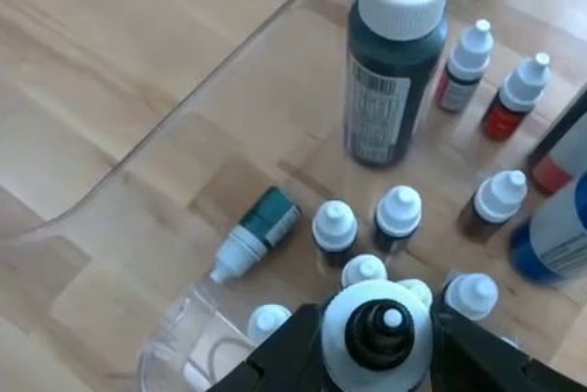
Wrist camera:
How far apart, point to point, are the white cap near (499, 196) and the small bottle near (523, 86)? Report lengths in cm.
5.6 centimeters.
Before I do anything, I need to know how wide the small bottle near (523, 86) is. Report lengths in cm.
1.7 centimeters.
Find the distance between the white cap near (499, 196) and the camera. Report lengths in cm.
17.2 centimeters.
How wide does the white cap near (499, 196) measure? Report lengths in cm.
2.0 centimeters.
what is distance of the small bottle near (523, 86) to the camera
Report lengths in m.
0.190 meters.
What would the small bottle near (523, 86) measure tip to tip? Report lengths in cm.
4.9 centimeters.
